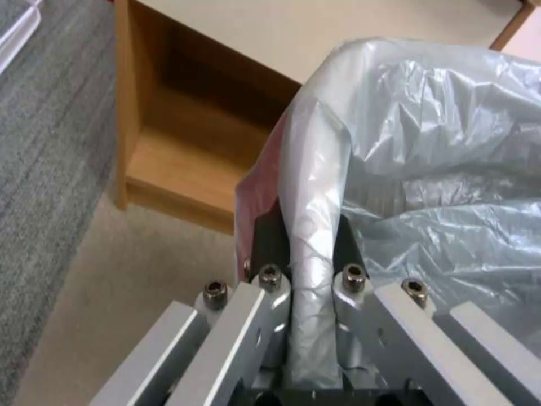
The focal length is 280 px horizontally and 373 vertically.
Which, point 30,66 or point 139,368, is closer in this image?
point 139,368

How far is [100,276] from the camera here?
1.335ft

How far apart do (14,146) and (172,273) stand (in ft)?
0.984

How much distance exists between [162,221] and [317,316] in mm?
442

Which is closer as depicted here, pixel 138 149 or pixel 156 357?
pixel 156 357

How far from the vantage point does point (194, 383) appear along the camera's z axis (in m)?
0.063

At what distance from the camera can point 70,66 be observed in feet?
1.862

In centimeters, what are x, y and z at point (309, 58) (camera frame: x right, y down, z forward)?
(4.4, -12.1, 30.7)

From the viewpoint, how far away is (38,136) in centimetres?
46.8

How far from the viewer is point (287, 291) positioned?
0.309 feet

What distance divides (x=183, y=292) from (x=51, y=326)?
0.171 meters

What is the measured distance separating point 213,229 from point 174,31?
13.08 inches

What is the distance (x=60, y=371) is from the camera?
33.9cm

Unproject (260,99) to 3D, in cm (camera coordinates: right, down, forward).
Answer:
(-2.4, -18.3, 64.8)

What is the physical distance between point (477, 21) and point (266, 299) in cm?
32.6

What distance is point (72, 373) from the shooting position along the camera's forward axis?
343 millimetres

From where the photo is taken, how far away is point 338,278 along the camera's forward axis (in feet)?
0.319

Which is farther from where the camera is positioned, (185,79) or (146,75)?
(185,79)

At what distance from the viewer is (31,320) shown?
351 mm

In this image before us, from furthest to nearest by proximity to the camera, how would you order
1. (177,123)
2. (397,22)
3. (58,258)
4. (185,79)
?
(185,79) > (177,123) > (58,258) > (397,22)

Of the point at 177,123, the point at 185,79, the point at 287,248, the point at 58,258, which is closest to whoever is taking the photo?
the point at 287,248

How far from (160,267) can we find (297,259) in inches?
15.76

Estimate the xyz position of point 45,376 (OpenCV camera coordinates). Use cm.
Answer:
(-27.3, 15.8, 33.1)
